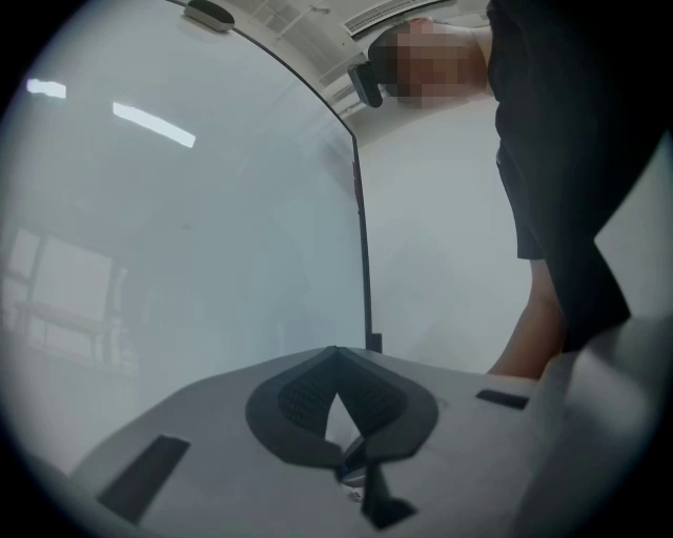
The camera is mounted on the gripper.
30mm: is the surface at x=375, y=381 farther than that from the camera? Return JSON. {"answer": true}
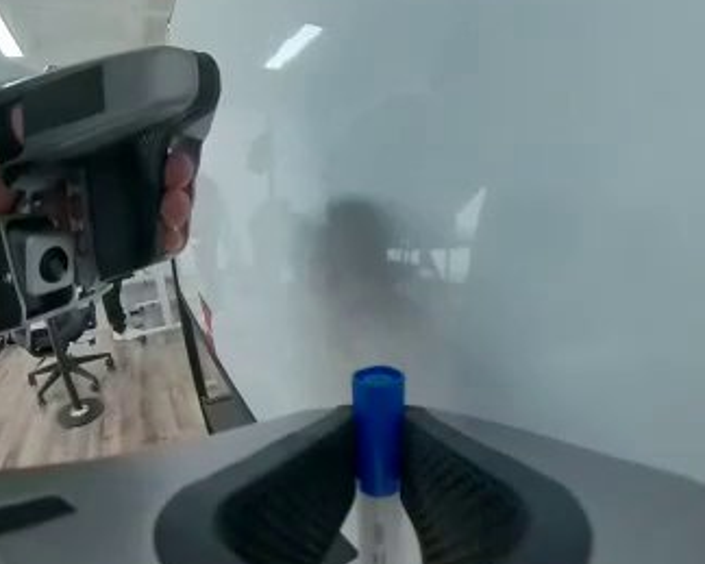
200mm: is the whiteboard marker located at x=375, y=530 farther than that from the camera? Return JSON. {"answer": false}
